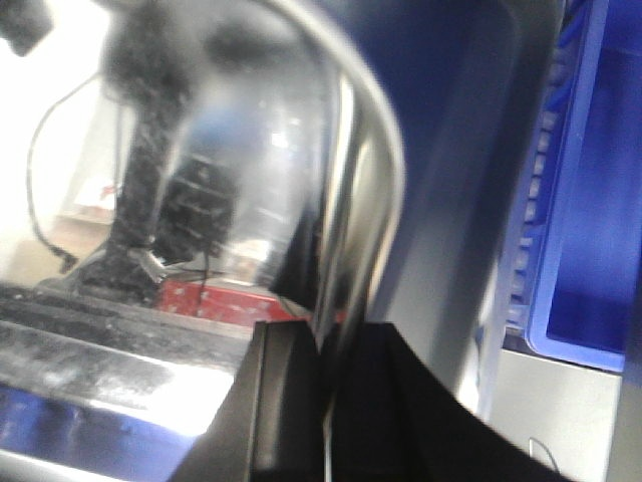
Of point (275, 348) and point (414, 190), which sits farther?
point (414, 190)

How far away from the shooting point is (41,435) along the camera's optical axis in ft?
0.660

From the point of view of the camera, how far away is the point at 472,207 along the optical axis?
20.0 cm

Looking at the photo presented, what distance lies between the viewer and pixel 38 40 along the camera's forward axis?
20.0 cm

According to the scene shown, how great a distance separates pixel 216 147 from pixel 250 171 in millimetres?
14

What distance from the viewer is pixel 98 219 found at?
7.53 inches

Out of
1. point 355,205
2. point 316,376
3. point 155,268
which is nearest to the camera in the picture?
point 316,376

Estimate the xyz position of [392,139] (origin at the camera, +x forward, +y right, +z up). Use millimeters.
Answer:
(200, 29, 35)

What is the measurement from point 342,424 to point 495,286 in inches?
5.07

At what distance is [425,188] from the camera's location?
200 millimetres

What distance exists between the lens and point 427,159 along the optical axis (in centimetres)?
20.2

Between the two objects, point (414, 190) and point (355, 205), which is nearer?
point (355, 205)

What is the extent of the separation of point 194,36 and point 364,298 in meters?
0.114

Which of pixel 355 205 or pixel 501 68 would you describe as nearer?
pixel 355 205

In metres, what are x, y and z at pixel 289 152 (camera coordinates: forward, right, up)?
(0.172, -0.011, 0.025)

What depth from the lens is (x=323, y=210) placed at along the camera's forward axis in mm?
165

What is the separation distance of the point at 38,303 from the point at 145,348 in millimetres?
48

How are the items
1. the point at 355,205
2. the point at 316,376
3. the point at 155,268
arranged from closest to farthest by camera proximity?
the point at 316,376 → the point at 355,205 → the point at 155,268

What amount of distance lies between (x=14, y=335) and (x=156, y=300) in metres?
0.066

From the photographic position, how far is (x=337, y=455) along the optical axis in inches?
3.02

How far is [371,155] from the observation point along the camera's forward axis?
0.574ft

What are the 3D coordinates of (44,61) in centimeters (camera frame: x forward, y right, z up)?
(20.0, -11.0, 6.5)

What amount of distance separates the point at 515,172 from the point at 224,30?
12.3 cm
